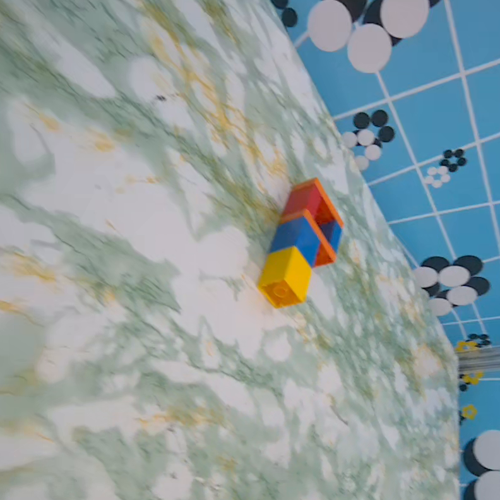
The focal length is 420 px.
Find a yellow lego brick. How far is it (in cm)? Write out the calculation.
Pixel: (286, 268)
Endpoints: (277, 252), (293, 304)
Span in the image = sqrt((293 - 277)^2 + (304 - 252)^2) = 54 px
Real span: about 4.7 cm
Distance = focal length * real span / span in the image = 420 * 4.7 / 54 = 36.6 cm
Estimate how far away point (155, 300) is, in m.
0.29
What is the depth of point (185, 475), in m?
0.29
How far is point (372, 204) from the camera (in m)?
0.67
